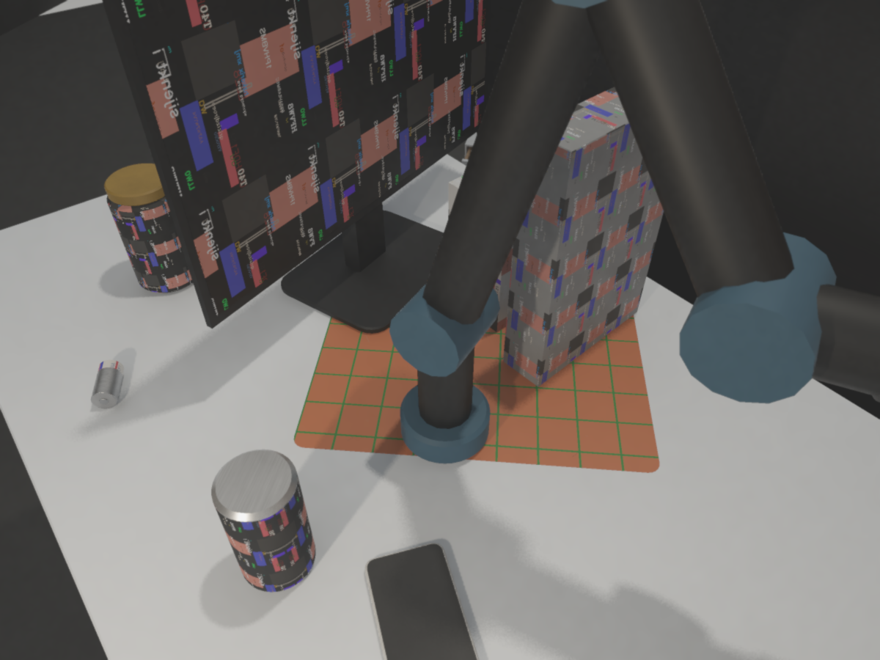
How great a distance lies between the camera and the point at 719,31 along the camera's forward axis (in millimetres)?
978

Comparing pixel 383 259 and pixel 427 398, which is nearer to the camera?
pixel 427 398

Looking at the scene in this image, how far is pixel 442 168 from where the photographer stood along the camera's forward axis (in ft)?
3.643

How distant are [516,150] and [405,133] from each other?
0.436 m

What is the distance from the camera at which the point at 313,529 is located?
2.078ft

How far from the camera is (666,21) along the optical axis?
0.338m

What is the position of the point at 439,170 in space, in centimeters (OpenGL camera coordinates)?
(-0.1, 25.9, -110.5)

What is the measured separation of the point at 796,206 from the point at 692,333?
748 millimetres

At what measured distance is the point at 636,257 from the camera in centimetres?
76.4

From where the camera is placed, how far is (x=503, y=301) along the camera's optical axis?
0.797 metres

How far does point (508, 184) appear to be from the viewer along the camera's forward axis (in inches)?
17.96

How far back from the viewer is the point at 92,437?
0.712 meters

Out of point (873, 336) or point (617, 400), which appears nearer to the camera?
point (873, 336)

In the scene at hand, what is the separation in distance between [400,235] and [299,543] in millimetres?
506

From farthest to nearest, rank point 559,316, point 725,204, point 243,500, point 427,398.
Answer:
point 559,316, point 427,398, point 243,500, point 725,204

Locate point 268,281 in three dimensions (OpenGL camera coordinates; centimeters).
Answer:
(-18.5, 5.2, -73.5)

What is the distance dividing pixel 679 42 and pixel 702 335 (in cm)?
15.5
